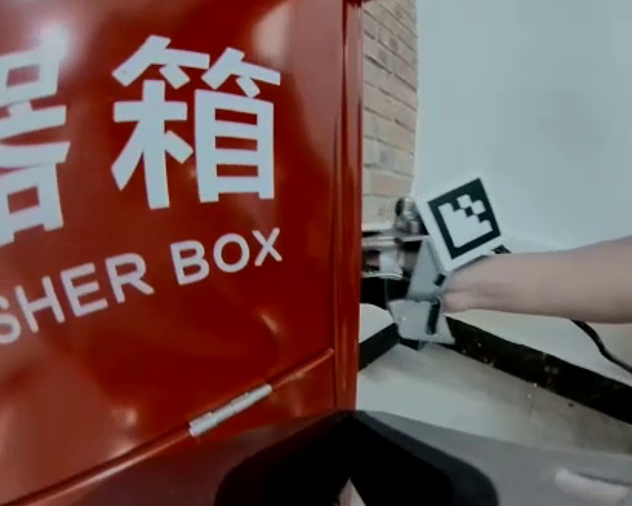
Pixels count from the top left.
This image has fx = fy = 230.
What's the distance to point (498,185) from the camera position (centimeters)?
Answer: It's roughly 46 centimeters from the lens.
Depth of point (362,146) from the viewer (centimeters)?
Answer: Depth: 11 centimeters.
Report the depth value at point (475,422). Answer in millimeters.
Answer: It's about 314 millimeters away.
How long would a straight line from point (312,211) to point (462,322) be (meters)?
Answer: Roughly 0.62 meters in a straight line.
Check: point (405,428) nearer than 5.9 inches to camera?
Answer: yes
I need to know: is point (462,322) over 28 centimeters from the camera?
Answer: yes
